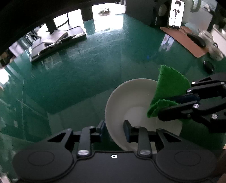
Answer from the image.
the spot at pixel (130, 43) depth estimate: 28cm
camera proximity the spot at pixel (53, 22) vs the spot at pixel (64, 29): the spot at pixel (53, 22)
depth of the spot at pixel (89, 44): 28cm
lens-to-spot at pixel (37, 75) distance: 24cm
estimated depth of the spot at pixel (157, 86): 14cm
